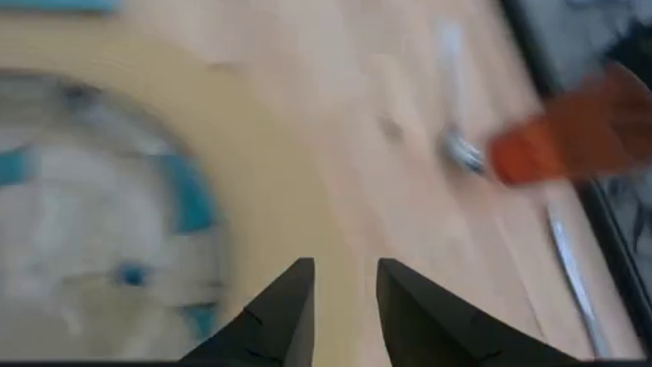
jaw tips to the plate located at [39, 213] forward along the gripper's axis (millimeters):
113
TCP lateral offset to the plate located at [39, 213] (millimeters; count right as positive):
-159
